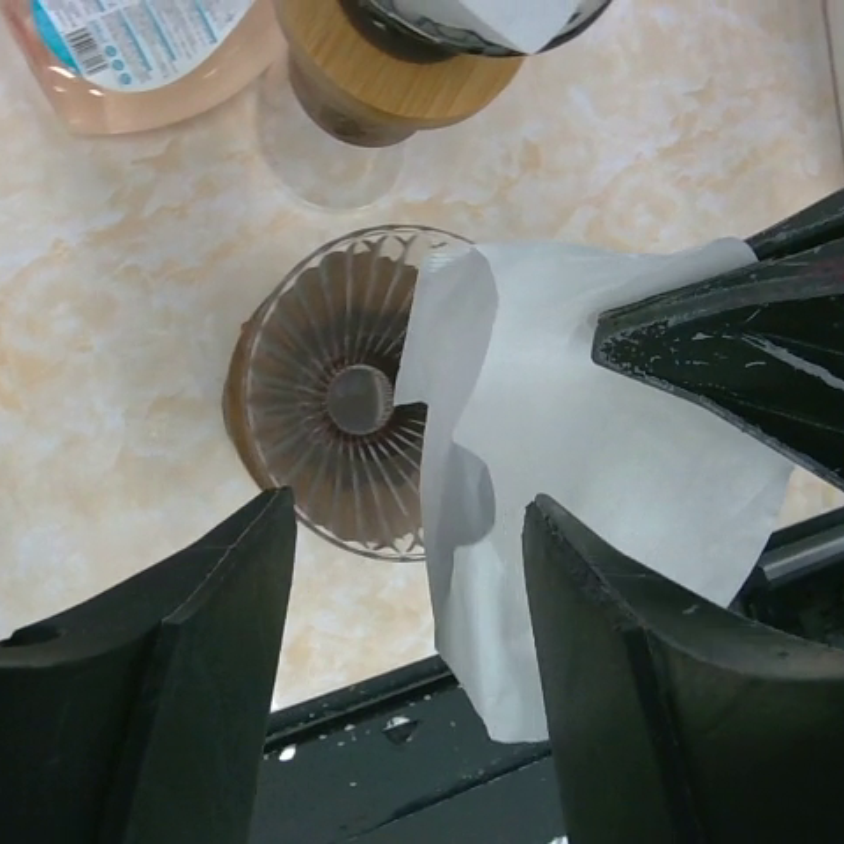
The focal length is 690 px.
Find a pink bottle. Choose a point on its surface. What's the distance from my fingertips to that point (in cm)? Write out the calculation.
Where the fingertips would meet: at (405, 511), depth: about 14.9 cm
Pink bottle: at (120, 65), depth: about 30.9 cm
Forward = object depth - fingertip depth = 30.9 - 14.9 = 16.0 cm
Right of the fingertips: about -12.8 cm
Down from the fingertips: about -18.1 cm
Distance = sqrt(forward^2 + right^2 + down^2) = sqrt(16.0^2 + (-12.8)^2 + (-18.1)^2) = 27.3 cm
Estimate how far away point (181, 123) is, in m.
0.36
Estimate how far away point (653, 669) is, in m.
0.07
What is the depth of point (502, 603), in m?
0.16
